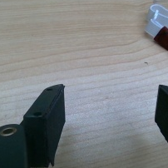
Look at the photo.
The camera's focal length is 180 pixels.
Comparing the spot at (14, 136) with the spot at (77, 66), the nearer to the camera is the spot at (14, 136).
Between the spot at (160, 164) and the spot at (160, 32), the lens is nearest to the spot at (160, 164).
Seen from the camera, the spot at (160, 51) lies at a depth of 0.153 m.
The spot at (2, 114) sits 0.123 m from the camera.
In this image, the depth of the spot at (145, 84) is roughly 0.136 m.
